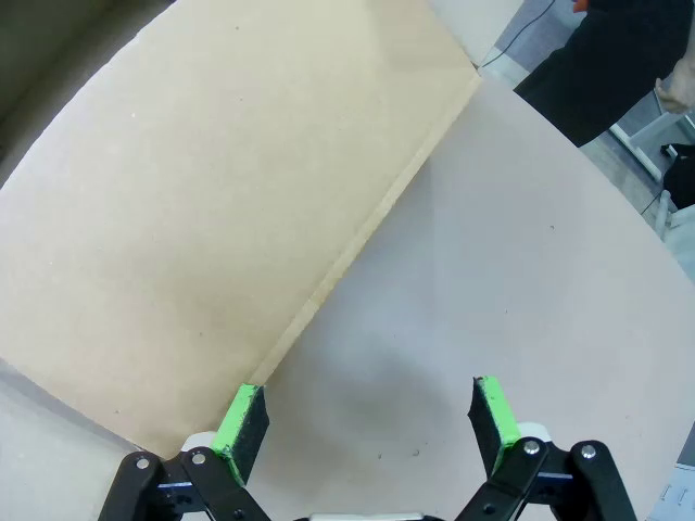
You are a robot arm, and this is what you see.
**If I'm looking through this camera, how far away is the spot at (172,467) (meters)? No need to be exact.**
Around 0.09 m.

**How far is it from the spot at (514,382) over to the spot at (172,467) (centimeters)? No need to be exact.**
About 25 cm.

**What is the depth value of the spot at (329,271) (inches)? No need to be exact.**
It's about 6 in away.

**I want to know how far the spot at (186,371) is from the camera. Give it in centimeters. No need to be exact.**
13 cm from the camera.

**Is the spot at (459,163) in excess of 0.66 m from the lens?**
nope

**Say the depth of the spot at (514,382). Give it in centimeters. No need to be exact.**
Close to 27 cm.

